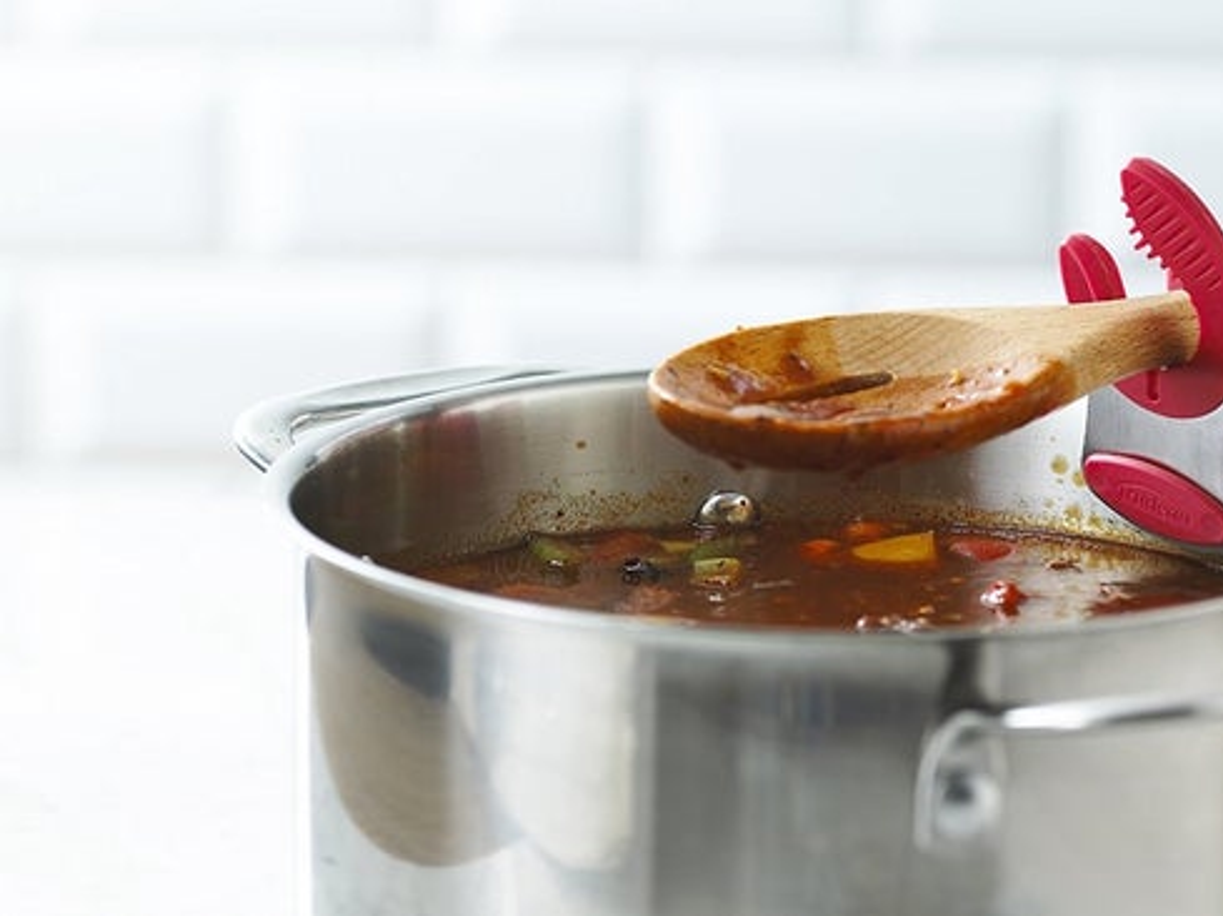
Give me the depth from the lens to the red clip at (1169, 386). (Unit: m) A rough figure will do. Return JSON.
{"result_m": 0.79}
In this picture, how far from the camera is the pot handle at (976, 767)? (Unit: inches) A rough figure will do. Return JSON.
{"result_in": 24}
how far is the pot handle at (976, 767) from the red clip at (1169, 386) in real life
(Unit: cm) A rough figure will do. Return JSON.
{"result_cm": 19}
